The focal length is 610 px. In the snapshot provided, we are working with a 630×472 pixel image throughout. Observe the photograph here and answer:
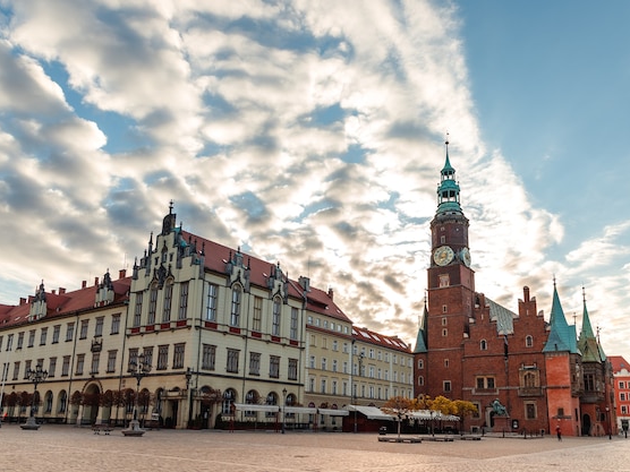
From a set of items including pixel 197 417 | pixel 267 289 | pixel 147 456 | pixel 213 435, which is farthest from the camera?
pixel 267 289

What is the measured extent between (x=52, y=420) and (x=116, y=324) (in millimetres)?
13217

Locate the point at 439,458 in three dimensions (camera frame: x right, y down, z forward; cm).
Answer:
(524, 943, 2591)

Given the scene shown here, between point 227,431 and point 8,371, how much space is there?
4009 centimetres

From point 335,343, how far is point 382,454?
49.4 meters

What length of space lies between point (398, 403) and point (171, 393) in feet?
65.9

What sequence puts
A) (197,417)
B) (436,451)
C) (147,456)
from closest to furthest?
(147,456), (436,451), (197,417)

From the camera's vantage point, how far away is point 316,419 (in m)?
67.4

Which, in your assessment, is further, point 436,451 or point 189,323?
point 189,323

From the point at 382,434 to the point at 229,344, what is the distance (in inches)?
647

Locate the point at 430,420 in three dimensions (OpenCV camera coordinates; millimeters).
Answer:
(13187, 21208, 70407)

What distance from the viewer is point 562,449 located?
38.5m

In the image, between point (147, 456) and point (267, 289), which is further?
point (267, 289)

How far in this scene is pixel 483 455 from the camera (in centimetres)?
2940

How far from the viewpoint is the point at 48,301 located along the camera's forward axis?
250ft

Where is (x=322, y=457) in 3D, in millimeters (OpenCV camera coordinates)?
(284, 8631, 23840)

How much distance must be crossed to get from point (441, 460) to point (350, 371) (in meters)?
55.0

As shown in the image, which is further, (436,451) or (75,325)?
(75,325)

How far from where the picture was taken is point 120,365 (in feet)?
202

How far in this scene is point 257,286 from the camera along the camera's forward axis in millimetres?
63321

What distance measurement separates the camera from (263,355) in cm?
6257

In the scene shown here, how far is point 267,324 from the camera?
63975mm

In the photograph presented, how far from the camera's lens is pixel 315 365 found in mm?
72308
